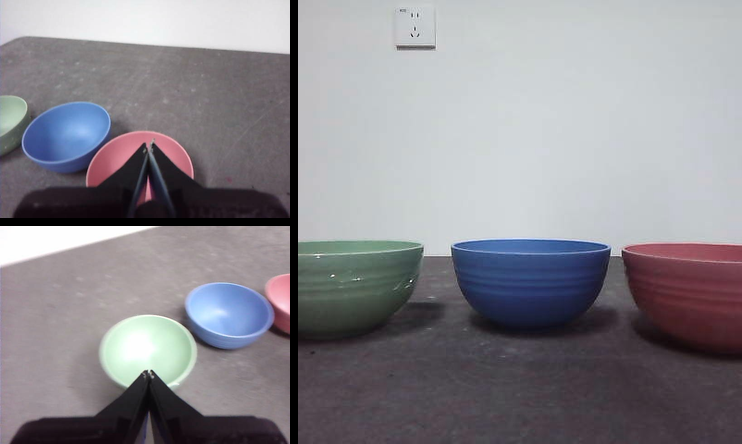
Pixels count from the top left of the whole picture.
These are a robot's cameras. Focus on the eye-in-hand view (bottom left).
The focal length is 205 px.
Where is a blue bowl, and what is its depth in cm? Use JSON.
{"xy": [229, 314], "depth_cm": 44.1}
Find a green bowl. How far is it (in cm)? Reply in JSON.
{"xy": [148, 348], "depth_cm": 39.6}
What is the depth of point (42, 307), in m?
0.519
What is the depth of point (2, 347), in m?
0.436
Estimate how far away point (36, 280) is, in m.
0.602
